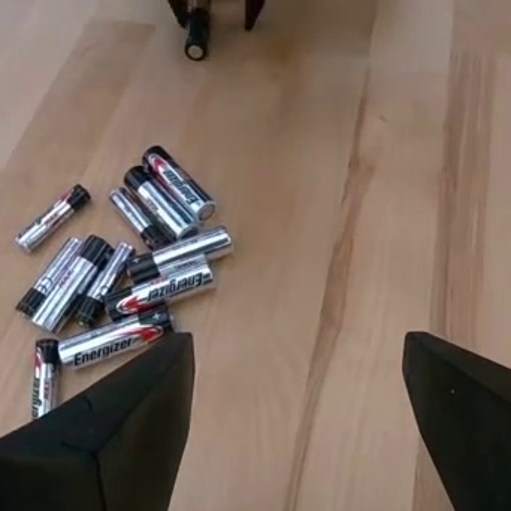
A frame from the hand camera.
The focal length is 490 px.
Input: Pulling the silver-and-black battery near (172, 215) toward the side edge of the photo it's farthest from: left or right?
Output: right
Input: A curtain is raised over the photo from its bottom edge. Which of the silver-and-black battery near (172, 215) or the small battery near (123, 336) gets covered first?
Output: the small battery
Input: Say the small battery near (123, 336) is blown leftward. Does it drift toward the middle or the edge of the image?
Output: the edge
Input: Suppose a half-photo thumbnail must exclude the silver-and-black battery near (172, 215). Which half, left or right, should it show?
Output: right
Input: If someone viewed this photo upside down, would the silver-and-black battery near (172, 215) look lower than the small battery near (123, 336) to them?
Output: yes
